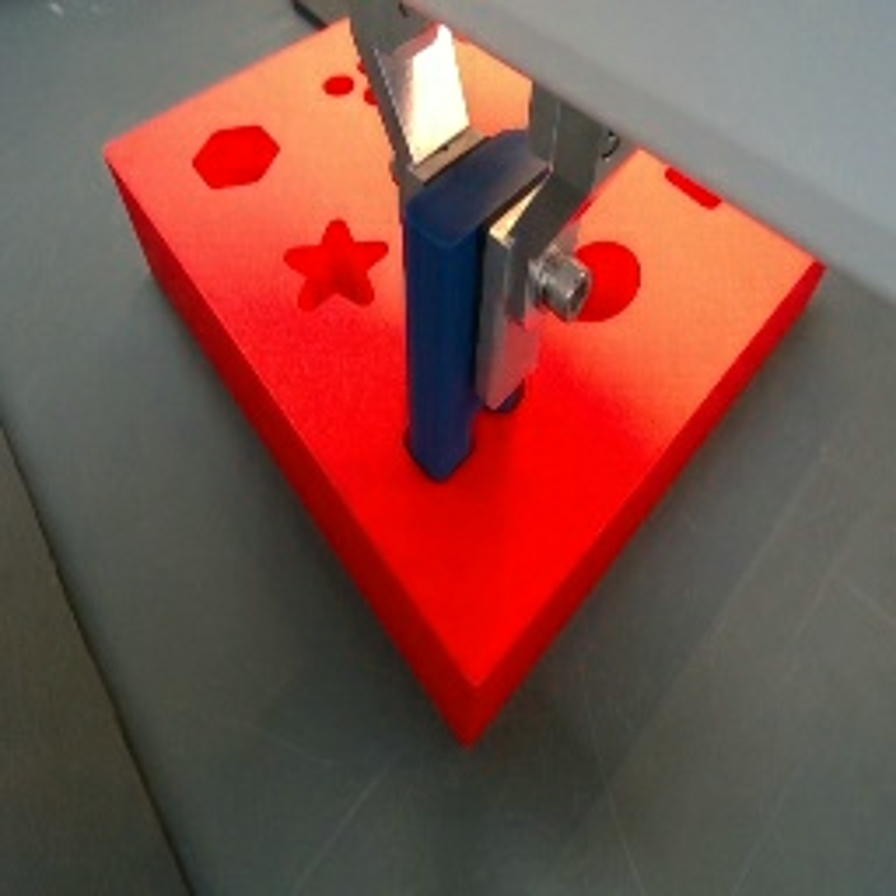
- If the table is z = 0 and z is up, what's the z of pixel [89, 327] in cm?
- roughly 0.0 centimetres
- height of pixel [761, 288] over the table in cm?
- roughly 4.9 centimetres
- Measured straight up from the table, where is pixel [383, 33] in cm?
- roughly 12.7 centimetres
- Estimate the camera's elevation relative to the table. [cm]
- roughly 18.3 centimetres
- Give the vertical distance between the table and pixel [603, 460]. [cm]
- roughly 4.9 centimetres
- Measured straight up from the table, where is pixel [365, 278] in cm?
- roughly 4.6 centimetres
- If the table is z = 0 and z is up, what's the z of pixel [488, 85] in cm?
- roughly 4.9 centimetres
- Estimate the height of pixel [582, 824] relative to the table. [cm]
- roughly 0.0 centimetres
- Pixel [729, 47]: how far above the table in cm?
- roughly 15.3 centimetres
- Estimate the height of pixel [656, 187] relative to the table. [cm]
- roughly 4.9 centimetres
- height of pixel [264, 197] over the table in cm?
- roughly 4.9 centimetres
